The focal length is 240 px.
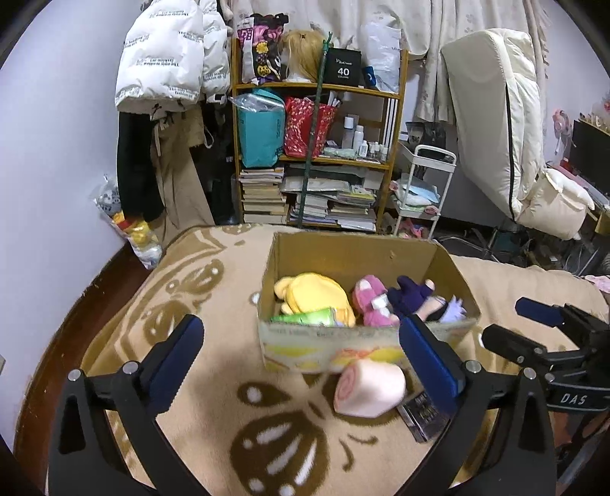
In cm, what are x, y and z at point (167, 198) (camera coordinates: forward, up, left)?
(89.0, 21.7, 58.4)

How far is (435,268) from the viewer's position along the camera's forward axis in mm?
313

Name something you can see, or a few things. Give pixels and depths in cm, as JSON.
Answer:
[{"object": "green packet", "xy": [305, 316], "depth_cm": 25.0}, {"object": "small dark card pack", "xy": [423, 416], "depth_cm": 19.2}, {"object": "white trolley", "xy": [419, 190], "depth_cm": 89.3}, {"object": "wooden shelf", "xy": [343, 161], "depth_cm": 93.9}, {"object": "yellow plush", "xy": [312, 292], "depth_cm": 29.7}, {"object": "blanket", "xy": [213, 400], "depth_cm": 22.0}]

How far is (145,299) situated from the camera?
1.159 ft

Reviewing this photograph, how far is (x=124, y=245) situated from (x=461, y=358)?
1.38m

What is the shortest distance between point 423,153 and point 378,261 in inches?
25.96

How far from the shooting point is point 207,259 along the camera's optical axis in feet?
1.41

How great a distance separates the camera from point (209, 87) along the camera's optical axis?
2.123 ft

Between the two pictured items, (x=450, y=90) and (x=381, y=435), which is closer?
(x=381, y=435)

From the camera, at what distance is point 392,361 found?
0.23m

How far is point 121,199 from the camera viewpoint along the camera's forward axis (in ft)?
2.40

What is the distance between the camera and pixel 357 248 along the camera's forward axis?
1.030 ft

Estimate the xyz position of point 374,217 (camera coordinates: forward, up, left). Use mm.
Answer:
(1118, 154, -358)

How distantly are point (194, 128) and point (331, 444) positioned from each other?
106.5 cm

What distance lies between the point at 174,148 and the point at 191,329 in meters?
0.95

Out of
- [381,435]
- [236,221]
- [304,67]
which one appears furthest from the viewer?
[236,221]

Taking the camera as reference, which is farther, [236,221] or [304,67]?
[236,221]

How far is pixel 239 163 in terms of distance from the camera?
37.92 inches
